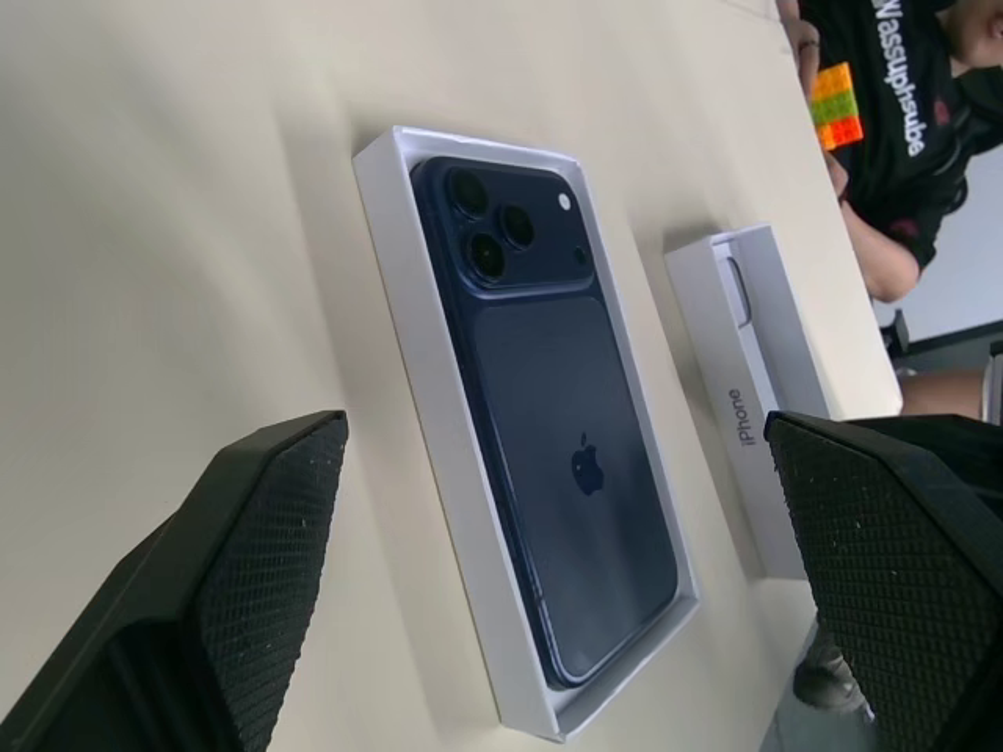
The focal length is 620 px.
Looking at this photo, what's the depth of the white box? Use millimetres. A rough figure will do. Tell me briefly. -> That's 170 millimetres.
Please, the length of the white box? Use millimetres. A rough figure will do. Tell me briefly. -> 172 millimetres end to end.
